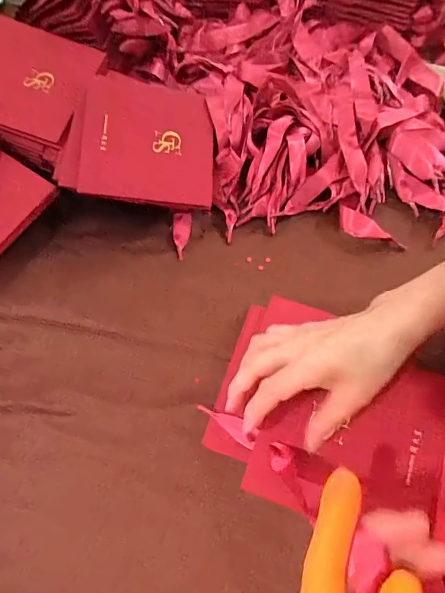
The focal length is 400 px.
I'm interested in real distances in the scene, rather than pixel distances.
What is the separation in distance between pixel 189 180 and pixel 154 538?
0.348 metres

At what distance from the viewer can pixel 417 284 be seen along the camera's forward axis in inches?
12.22

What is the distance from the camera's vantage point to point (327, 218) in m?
0.438

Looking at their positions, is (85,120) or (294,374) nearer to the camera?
(294,374)

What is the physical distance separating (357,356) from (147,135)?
1.048 ft

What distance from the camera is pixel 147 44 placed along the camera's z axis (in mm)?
515

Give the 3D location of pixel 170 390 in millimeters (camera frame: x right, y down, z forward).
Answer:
(-50, 90, 382)

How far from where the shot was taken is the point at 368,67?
0.462 m

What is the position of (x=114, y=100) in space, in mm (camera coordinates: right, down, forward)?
(-119, -216, 438)

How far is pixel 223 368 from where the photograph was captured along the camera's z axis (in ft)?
1.253

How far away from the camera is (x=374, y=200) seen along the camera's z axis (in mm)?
439

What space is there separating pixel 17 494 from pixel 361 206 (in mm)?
446

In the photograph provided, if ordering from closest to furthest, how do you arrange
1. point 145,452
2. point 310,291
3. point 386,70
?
point 145,452 → point 310,291 → point 386,70

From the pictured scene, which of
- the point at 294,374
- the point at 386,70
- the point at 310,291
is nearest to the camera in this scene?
the point at 294,374

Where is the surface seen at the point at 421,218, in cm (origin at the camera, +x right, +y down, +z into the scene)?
(21.7, -8.5, 43.4)

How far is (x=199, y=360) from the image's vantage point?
1.281 feet

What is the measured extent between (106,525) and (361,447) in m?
0.230

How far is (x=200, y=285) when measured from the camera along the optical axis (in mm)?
422

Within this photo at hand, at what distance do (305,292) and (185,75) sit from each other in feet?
0.979

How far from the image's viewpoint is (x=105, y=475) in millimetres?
362

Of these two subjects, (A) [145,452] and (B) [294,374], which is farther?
(A) [145,452]

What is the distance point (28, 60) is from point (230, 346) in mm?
404

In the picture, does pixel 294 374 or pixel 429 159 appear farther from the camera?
pixel 429 159
